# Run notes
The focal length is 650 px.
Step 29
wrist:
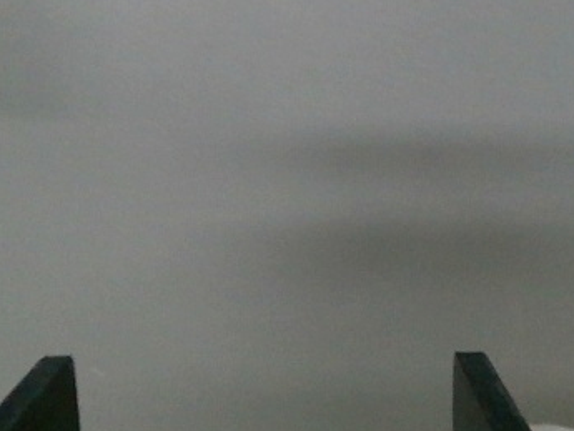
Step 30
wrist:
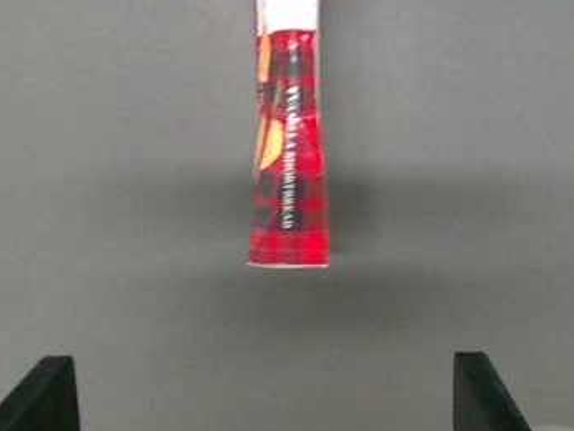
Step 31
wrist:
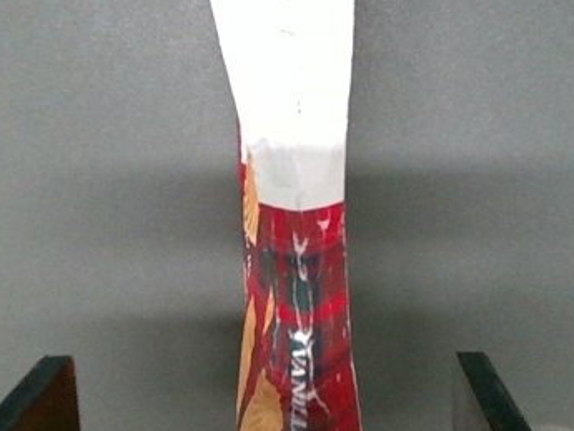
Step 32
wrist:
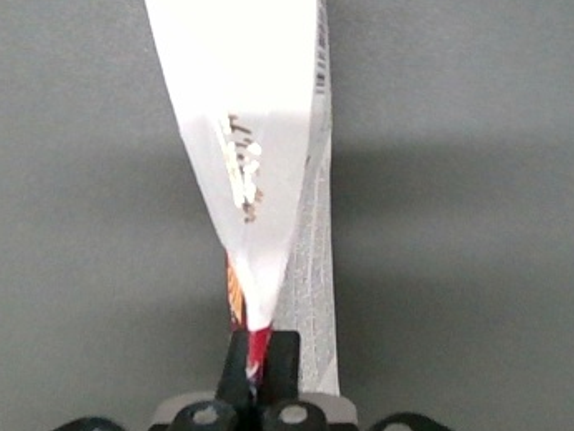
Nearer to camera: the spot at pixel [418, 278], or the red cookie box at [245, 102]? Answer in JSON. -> {"result": "red cookie box at [245, 102]"}
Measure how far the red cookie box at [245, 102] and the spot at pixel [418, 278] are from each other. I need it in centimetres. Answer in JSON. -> {"result_cm": 16.1}
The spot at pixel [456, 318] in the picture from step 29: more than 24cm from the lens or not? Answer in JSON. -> {"result": true}
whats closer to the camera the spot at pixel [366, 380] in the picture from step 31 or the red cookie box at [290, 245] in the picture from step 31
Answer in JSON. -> {"result": "red cookie box at [290, 245] in the picture from step 31"}
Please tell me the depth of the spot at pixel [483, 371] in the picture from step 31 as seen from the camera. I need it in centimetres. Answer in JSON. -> {"result_cm": 13.6}
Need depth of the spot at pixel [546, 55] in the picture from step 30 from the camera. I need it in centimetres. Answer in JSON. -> {"result_cm": 39.7}
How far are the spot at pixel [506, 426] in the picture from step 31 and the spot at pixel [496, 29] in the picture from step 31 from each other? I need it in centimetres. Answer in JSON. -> {"result_cm": 17.1}
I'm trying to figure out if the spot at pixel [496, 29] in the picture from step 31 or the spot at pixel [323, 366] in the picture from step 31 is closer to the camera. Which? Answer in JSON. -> {"result": "spot at pixel [323, 366] in the picture from step 31"}
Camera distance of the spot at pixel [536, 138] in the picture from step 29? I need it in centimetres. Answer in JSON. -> {"result_cm": 52.1}
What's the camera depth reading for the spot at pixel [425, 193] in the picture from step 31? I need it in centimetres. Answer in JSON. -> {"result_cm": 25.5}
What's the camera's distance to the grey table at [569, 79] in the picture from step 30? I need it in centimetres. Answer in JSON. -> {"result_cm": 40.0}
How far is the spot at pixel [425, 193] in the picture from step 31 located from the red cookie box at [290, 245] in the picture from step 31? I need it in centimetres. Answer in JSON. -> {"result_cm": 11.9}
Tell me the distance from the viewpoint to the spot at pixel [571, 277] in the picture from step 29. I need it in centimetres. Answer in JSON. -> {"result_cm": 55.8}
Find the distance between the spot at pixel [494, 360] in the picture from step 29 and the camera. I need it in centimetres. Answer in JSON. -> {"result_cm": 58.5}
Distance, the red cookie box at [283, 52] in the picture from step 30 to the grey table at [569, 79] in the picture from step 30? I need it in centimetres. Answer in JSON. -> {"result_cm": 20.5}
